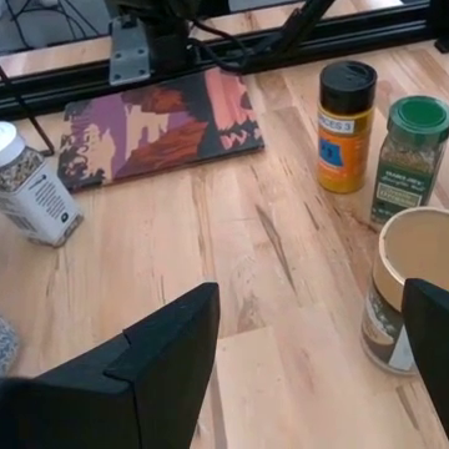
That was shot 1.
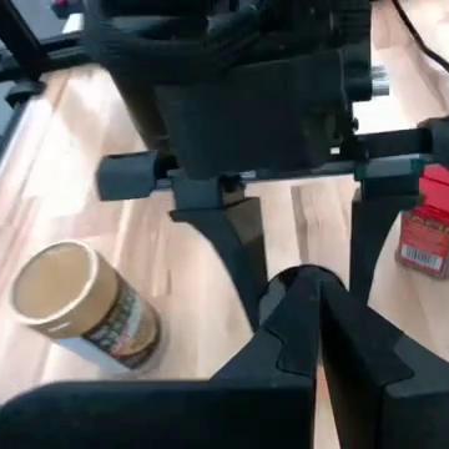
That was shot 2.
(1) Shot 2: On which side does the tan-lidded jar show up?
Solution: left
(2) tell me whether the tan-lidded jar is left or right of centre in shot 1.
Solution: right
